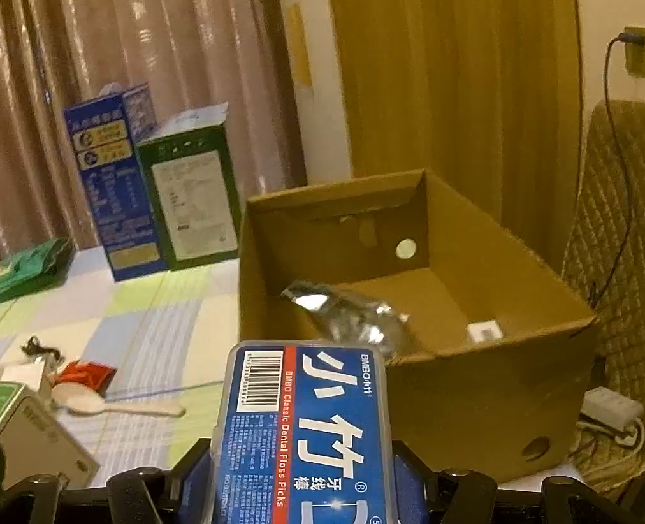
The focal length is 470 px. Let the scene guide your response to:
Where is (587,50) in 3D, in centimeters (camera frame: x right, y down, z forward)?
(53.6, -45.1, 79.9)

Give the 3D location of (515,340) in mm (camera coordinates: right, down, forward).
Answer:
(106, 40, 244)

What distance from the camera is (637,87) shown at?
0.689 metres

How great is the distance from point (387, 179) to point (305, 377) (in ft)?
1.400

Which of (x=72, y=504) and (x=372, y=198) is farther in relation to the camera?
(x=372, y=198)

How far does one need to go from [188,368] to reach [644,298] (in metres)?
0.714

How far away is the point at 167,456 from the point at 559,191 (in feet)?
3.048

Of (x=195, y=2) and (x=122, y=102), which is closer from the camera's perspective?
(x=122, y=102)

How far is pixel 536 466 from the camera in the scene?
0.296 meters

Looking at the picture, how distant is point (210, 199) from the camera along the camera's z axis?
661 mm

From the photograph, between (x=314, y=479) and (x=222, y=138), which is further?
(x=222, y=138)

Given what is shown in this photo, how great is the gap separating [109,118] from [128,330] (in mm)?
294

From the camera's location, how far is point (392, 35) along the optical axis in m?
0.768

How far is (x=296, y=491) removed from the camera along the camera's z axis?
0.112m

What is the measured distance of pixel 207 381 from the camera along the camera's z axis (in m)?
0.458

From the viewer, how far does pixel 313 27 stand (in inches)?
36.42

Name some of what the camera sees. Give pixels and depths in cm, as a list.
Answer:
- blue dental floss pick case (303,456): 12.1 cm
- silver foil bag (352,315): 39.6 cm
- open cardboard box (429,354): 24.3 cm

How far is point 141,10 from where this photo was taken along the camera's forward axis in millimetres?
1376
